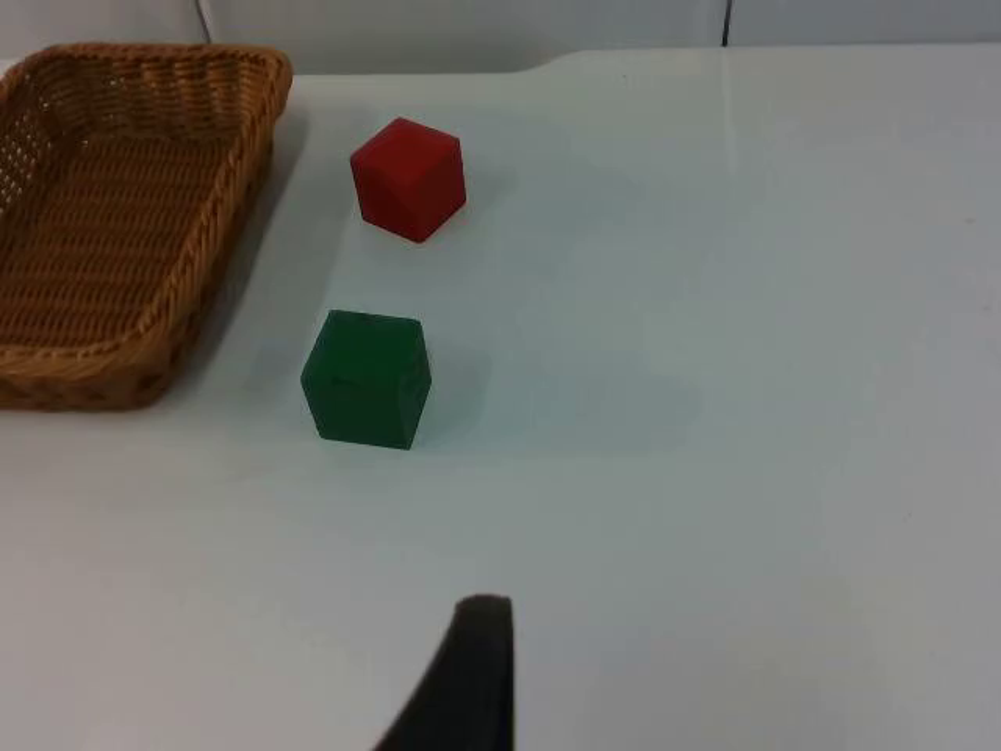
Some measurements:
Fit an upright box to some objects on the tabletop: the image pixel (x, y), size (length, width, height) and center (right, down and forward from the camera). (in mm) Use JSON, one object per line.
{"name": "green cube", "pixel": [366, 379], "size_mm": [53, 47, 49], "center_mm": [-66, 5, 491]}

